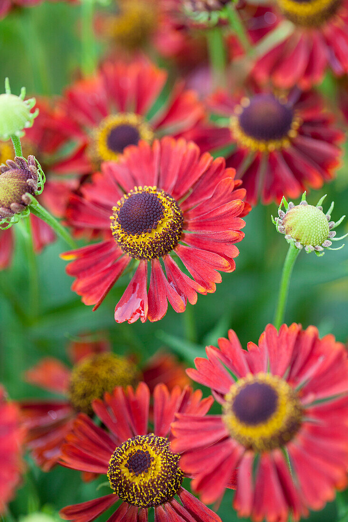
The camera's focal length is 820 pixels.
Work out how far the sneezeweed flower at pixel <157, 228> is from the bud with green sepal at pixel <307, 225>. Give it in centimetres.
Best guess: 4.4cm.
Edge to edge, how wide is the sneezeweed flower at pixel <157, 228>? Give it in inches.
About 2.2in, judging by the image.
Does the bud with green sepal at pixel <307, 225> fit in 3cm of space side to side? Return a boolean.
True
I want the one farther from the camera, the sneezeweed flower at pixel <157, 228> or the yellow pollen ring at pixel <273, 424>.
I think the sneezeweed flower.
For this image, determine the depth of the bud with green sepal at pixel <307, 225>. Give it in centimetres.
Estimated at 20.8cm.
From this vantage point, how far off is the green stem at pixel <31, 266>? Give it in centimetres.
That's 25.8cm.
